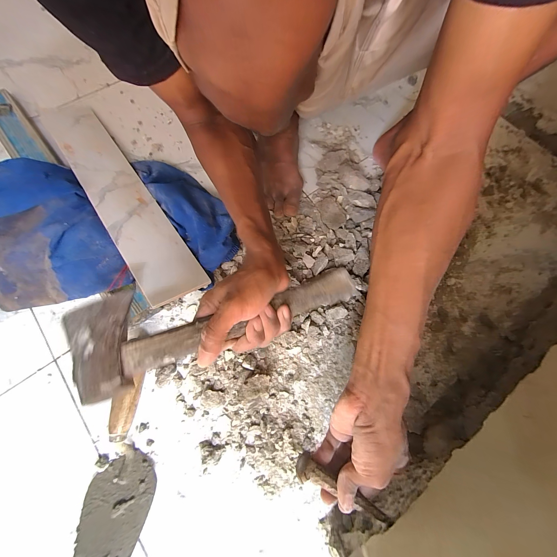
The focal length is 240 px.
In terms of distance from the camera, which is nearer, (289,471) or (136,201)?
(289,471)

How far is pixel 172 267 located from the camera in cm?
37.2

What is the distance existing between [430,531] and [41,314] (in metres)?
0.57

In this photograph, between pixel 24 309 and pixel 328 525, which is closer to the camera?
pixel 328 525

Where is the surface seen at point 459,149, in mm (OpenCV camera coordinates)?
(150, -107, 196)

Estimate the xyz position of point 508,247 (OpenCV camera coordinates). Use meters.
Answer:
(0.424, -0.057, 0.438)

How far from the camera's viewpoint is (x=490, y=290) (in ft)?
1.36

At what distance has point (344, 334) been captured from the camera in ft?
1.27

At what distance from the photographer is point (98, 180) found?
41.5 cm

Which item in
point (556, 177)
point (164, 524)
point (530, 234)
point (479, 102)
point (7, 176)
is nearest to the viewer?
point (479, 102)

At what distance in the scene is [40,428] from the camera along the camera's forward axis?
441 mm

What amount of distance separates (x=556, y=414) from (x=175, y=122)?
2.336 feet

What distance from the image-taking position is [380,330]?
0.746 feet

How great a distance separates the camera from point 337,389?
36.0 cm

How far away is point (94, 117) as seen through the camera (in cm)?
49.4

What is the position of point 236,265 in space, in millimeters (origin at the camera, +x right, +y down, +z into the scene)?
(-72, -23, 410)

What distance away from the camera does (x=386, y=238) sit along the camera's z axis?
0.752 ft

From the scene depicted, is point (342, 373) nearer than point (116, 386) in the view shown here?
No

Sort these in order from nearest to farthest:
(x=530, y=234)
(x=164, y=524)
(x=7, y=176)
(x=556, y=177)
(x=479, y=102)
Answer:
1. (x=479, y=102)
2. (x=164, y=524)
3. (x=7, y=176)
4. (x=530, y=234)
5. (x=556, y=177)

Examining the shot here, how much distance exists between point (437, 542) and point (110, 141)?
2.408ft

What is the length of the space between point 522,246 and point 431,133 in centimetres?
39.9

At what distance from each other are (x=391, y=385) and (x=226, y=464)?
0.26 meters

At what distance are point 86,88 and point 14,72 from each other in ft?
0.57
